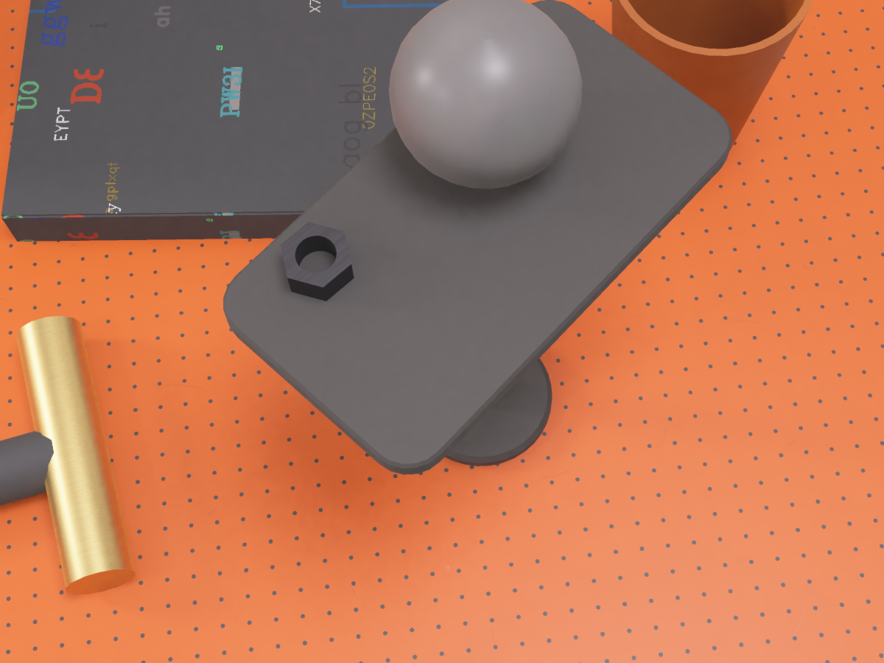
Prompt: Estimate depth: the hammer at (68, 457).
Response: 53.7 cm

Prompt: Tell me how far into the scene the ball at (485, 92) sits, measured from the camera.
Response: 37.8 cm

Prompt: Which one is deeper in the image, the spot at (729, 44) or the nut at (309, 244)?
Response: the spot at (729, 44)

Prompt: Depth check: is the spot at (93, 77) in front of the spot at (521, 290) from the camera's point of view? Return a boolean.
Response: false

Prompt: Which is nearer to us in this shot, the spot at (773, 439) or the spot at (575, 250)?
Response: the spot at (575, 250)

Prompt: Given the spot at (526, 129) and the spot at (87, 46), return the one farther from the camera.
Response: the spot at (87, 46)

Prompt: What is the Euclidean distance between the hammer at (68, 457) and the nut at (309, 244)?
Response: 18.0 cm

